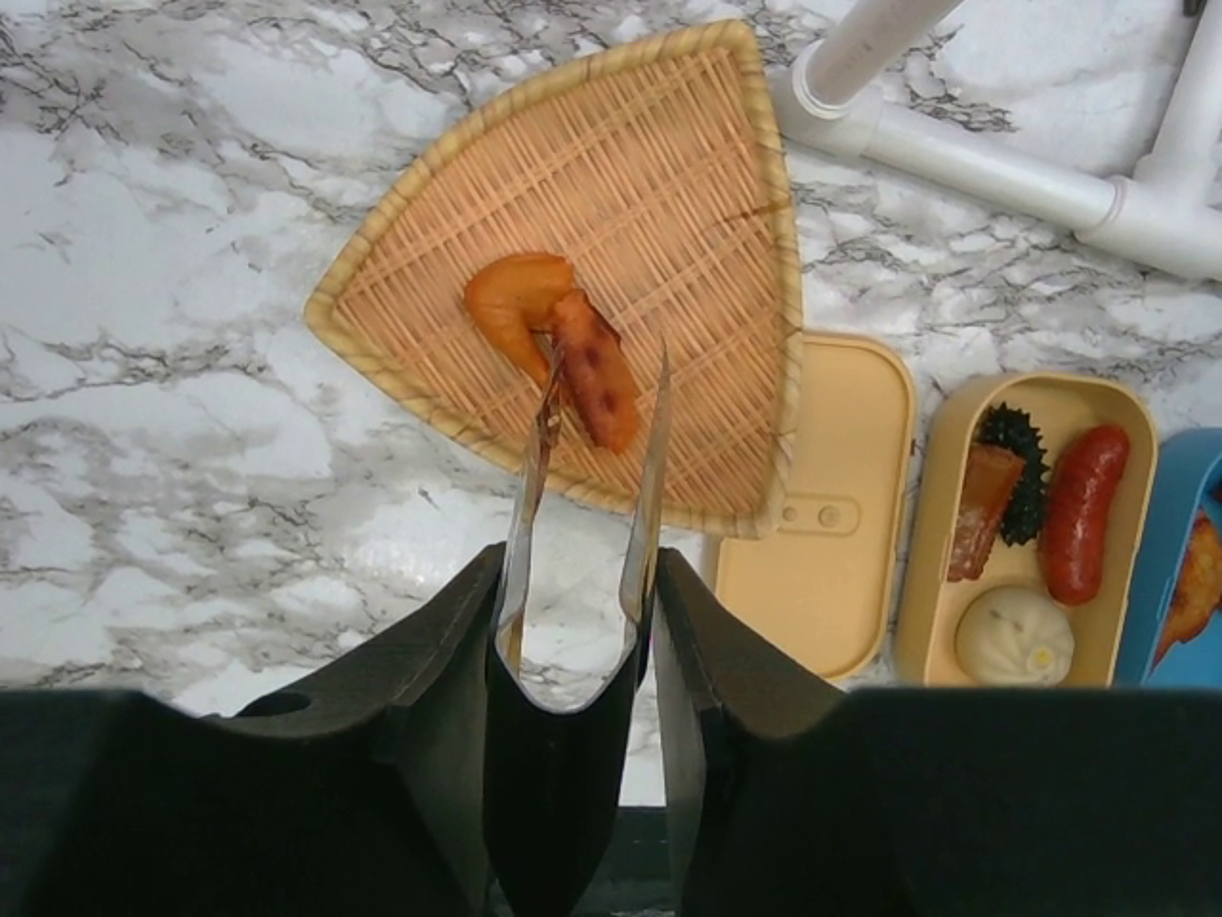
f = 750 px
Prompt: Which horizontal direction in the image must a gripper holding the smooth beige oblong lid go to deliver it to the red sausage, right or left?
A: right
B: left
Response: A

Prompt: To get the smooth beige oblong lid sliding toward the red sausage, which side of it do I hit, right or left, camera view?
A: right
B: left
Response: B

